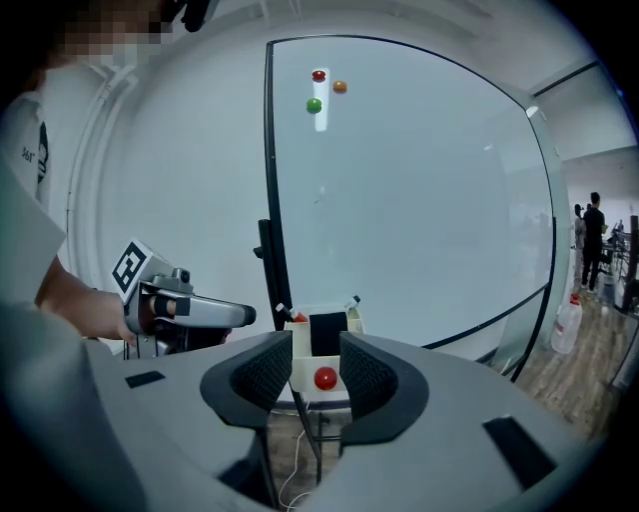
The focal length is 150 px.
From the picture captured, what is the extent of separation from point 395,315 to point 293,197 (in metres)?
0.302

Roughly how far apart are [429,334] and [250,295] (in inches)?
16.20

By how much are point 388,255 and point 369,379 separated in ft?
0.751

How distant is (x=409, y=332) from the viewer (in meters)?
0.280

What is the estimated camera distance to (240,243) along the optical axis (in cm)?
27.3

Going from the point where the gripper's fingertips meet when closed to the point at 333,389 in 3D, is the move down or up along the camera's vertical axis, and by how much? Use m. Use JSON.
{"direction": "down", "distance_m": 0.120}

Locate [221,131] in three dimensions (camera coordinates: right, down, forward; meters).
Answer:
(-0.214, -0.276, 0.241)

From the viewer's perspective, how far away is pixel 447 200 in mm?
245

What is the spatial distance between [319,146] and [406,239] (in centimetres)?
23.6

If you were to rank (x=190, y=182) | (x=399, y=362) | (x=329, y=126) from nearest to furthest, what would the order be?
(x=399, y=362) < (x=329, y=126) < (x=190, y=182)

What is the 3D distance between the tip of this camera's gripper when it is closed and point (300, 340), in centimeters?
13.8

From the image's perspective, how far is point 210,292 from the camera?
290 mm

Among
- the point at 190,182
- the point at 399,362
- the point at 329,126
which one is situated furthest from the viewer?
the point at 190,182

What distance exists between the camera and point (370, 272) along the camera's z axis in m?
0.266

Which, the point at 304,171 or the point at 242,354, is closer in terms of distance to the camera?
the point at 242,354

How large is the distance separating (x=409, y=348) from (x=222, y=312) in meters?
0.163

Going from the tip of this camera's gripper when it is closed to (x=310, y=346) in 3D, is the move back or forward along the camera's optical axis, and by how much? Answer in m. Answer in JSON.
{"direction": "forward", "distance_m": 0.107}

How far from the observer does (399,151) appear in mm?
236

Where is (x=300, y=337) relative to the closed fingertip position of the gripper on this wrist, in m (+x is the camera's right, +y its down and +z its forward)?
(-0.021, 0.074, 0.113)

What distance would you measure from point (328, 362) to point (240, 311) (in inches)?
5.17

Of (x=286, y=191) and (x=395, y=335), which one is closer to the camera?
(x=286, y=191)

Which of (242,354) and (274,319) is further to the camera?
(274,319)

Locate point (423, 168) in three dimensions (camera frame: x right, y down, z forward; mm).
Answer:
(210, -175, 238)

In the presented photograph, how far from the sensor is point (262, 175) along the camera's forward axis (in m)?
0.254

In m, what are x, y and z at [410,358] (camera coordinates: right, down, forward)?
(0.047, 0.051, 0.060)

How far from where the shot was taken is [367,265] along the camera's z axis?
0.264 m

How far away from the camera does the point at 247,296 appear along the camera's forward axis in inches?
11.32
